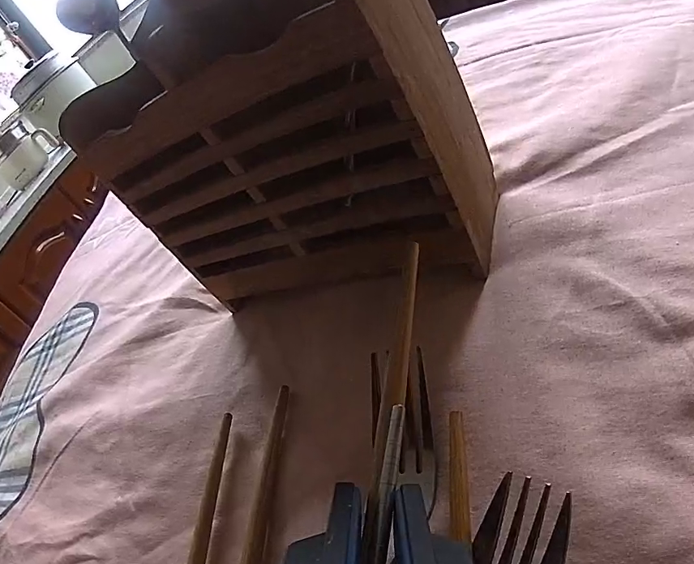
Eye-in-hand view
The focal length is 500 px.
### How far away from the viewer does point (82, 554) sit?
approximately 0.185 metres

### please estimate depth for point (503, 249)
approximately 0.195 metres

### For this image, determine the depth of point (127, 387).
approximately 0.258 metres

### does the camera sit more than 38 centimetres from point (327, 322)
nope

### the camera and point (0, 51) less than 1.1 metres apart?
nope

